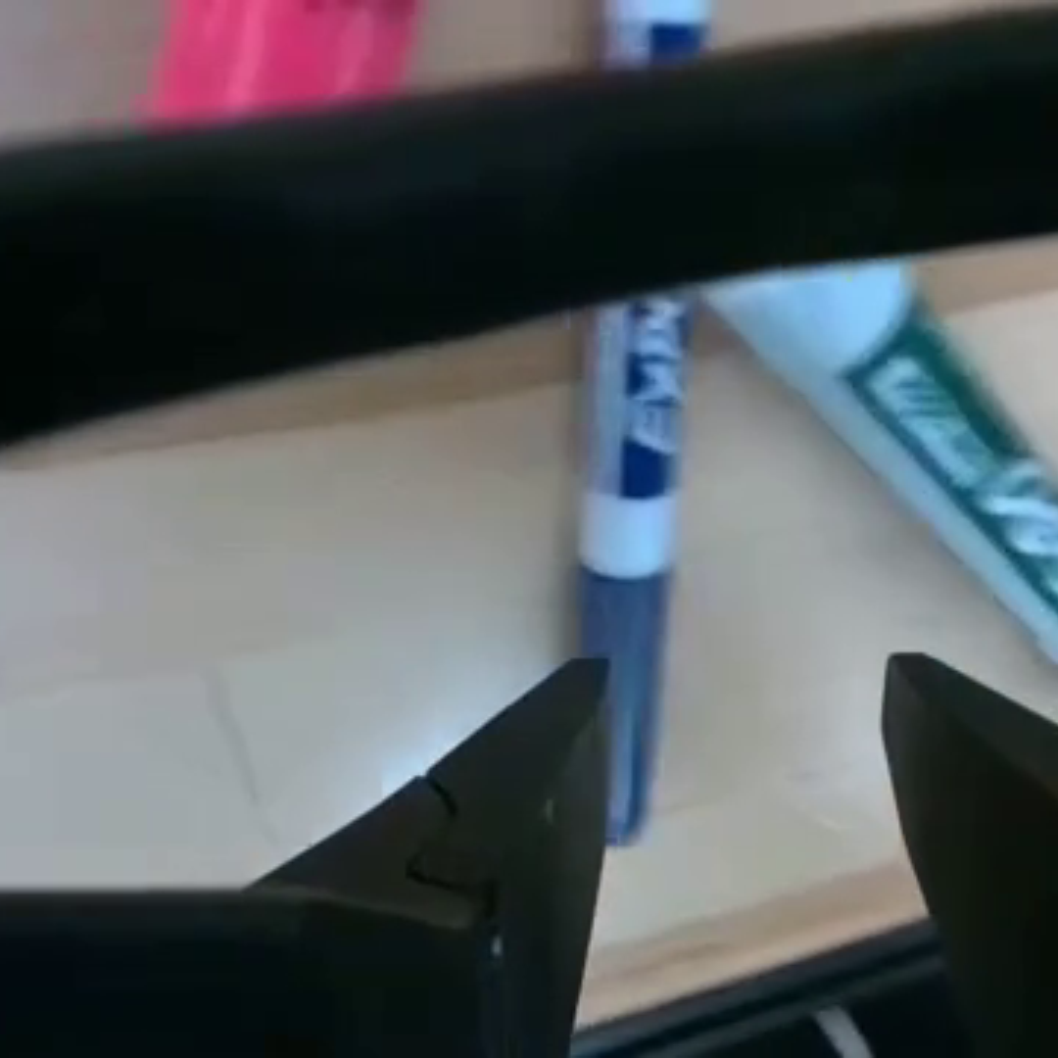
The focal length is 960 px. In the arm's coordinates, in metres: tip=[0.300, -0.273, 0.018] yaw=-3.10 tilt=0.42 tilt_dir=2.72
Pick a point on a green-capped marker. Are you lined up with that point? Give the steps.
Green-capped marker: pixel (836, 324)
Where the gripper would land: (675, 589)
Offset right in the picture ≈ 0.011 m
Offset up in the picture ≈ 0.042 m
Picture right, in the arm's axes = (cos(yaw), sin(yaw)) = (cos(-3.10), sin(-3.10)) = (-0.999, -0.042)
Picture up, in the arm's axes = (-sin(yaw), cos(yaw)) = (0.042, -0.999)
Move = offset right · picture right + offset up · picture up = 0.011 · (-0.999, -0.042) + 0.042 · (0.042, -0.999) = (-0.009, -0.042) m
New position = tip + move = (0.300, -0.273) + (-0.009, -0.042) = (0.291, -0.315) m
Distance to move = √((-0.009)² + (-0.042)²) = 0.043 m
Lined up (within 0.02 m)? 0.043 ≥ 0.02, so no
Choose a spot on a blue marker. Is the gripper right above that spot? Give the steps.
Blue marker: pixel (615, 483)
Where the gripper would land: (675, 589)
Offset right in the picture ≈ -0.010 m
Offset up in the picture ≈ 0.022 m
Picture right, in the arm's axes = (cos(yaw), sin(yaw)) = (cos(-3.10), sin(-3.10)) = (-0.999, -0.042)
Picture up, in the arm's axes = (-sin(yaw), cos(yaw)) = (0.042, -0.999)
Move = offset right · picture right + offset up · picture up = -0.010 · (-0.999, -0.042) + 0.022 · (0.042, -0.999) = (0.011, -0.022) m
New position = tip + move = (0.300, -0.273) + (0.011, -0.022) = (0.311, -0.295) m
Distance to move = √(0.011² + (-0.022)²) = 0.025 m
Lined up (within 0.02 m)? 0.025 ≥ 0.02, so no
